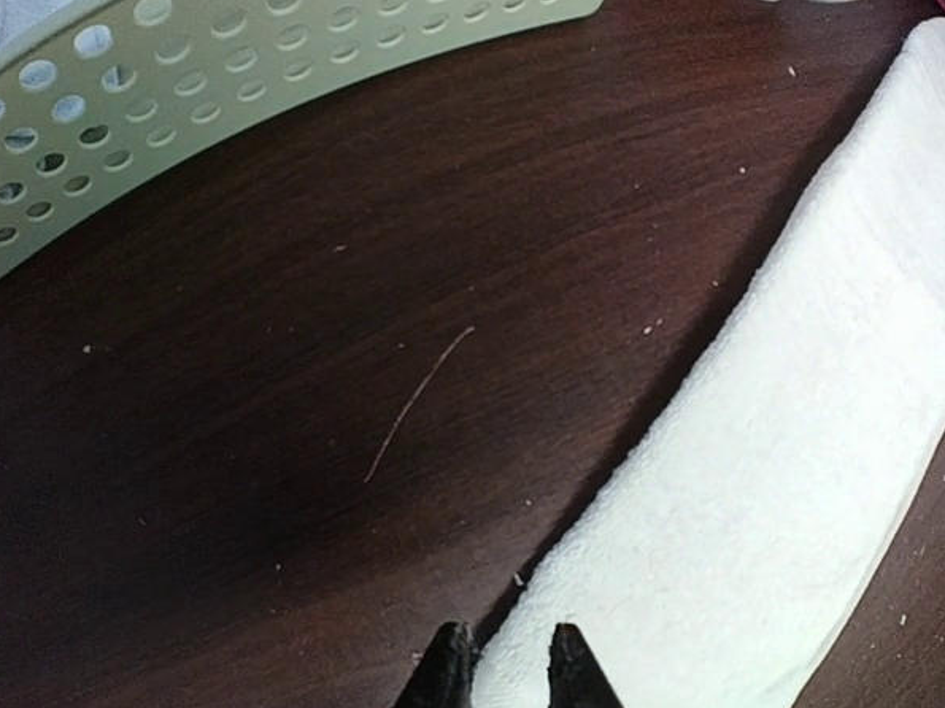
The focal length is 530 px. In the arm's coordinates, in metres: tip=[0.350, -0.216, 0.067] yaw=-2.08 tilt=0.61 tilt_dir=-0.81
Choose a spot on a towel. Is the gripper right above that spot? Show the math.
Towel: at (807, 451)
Spot straight below the gripper: (469, 580)
Offset right in the picture ≈ 0.126 m
Offset up in the picture ≈ 0.036 m
Picture right, in the arm's axes = (cos(yaw), sin(yaw)) = (cos(-2.08), sin(-2.08)) = (-0.487, -0.873)
Picture up, in the arm's axes = (-sin(yaw), cos(yaw)) = (0.873, -0.487)
Move = offset right * picture right + offset up * picture up = 0.126 * (-0.487, -0.873) + 0.036 * (0.873, -0.487) = (-0.030, -0.128) m
New position = tip + move = (0.350, -0.216) + (-0.030, -0.128) = (0.320, -0.344) m
Distance to move = sqrt((-0.030)^2 + (-0.128)^2) = 0.131 m
Lined up (within 0.02 m)? 0.131 >= 0.02, so no
